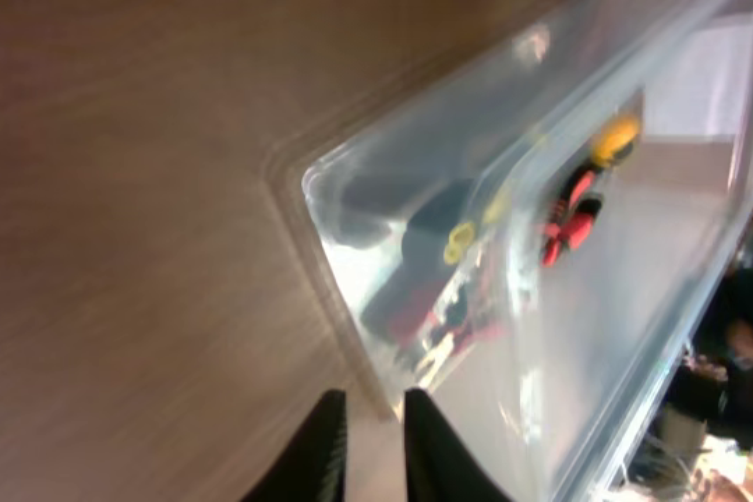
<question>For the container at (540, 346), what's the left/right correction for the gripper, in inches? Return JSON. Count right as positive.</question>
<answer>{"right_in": 5.1}</answer>
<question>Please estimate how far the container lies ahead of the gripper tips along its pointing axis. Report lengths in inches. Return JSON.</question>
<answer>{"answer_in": 8.8}</answer>
